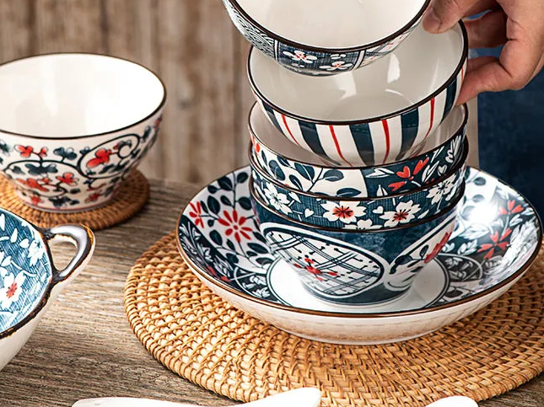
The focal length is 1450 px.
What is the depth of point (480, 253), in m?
0.829
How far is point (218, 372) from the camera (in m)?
0.734
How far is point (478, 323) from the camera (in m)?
0.779
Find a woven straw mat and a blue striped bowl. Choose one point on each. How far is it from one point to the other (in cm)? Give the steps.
Woven straw mat: at (357, 369), depth: about 74.0 cm
Blue striped bowl: at (366, 100), depth: about 82.7 cm
Gap in the image plane: about 14.0 cm
Depth gap = 82.7 - 74.0 = 8.7 cm
Distance = sqrt(gap in the image plane^2 + depth gap^2) = sqrt(14.0^2 + 8.7^2) = 16.5 cm
